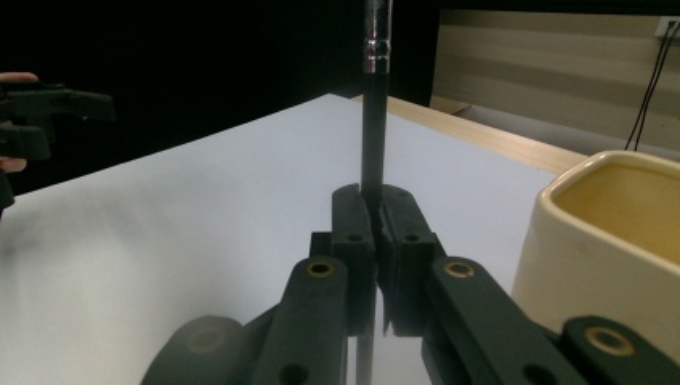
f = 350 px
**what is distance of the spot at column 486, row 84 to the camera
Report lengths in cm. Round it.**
150 cm

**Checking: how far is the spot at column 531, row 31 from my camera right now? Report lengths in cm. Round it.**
128 cm

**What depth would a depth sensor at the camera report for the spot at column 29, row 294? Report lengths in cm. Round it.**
29 cm

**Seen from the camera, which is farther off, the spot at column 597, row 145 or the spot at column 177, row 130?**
the spot at column 597, row 145

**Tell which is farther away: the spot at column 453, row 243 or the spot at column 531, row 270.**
the spot at column 453, row 243

